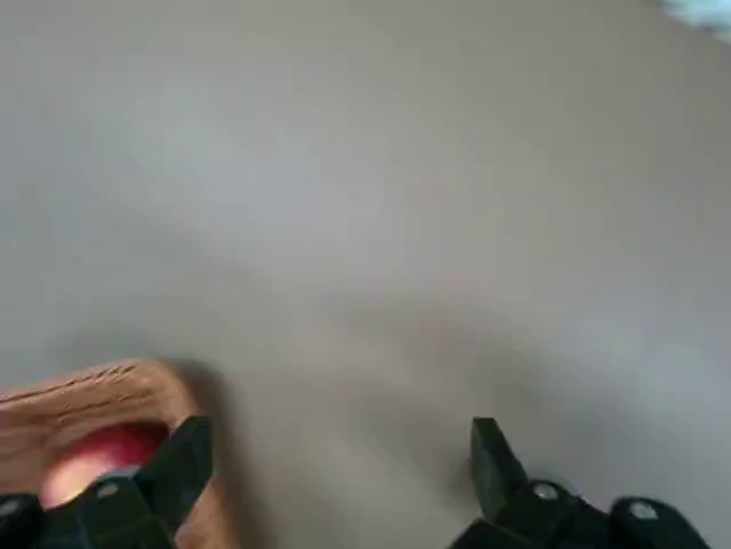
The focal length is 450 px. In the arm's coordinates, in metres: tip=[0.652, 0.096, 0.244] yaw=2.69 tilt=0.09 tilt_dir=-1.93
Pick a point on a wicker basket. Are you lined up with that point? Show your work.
Wicker basket: pixel (41, 416)
Where the gripper would land: (364, 326)
Error right in the picture ≈ -0.284 m
Error up in the picture ≈ -0.078 m
Picture right, in the arm's axes = (cos(yaw), sin(yaw)) = (cos(2.69), sin(2.69)) = (-0.900, 0.436)
Picture up, in the arm's axes = (-sin(yaw), cos(yaw)) = (-0.436, -0.900)
Move = error right × picture right + error up × picture up = -0.284 × (-0.900, 0.436) + (-0.078) × (-0.436, -0.900) = (0.290, -0.054) m
New position = tip + move = (0.652, 0.096) + (0.290, -0.054) = (0.942, 0.042) m
Length of the move = √(0.290² + (-0.054)²) = 0.295 m
Lined up (within 0.02 m)? 0.295 ≥ 0.02, so no
